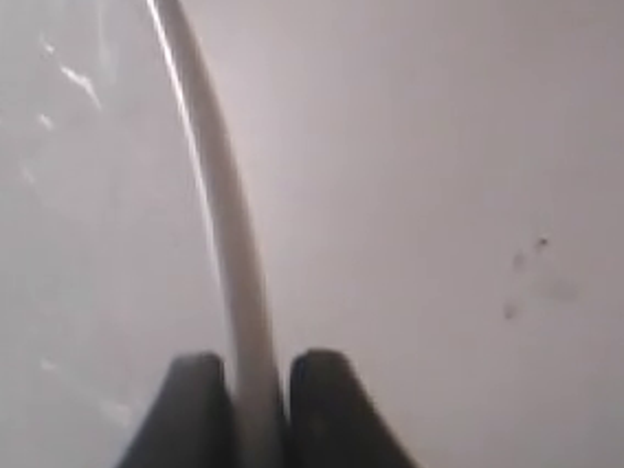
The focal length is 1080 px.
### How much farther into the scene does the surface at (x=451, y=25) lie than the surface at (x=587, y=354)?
7.1 cm

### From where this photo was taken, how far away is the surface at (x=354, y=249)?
33.3 cm

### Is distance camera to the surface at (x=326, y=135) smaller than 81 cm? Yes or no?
yes

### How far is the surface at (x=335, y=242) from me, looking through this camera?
34.0 cm

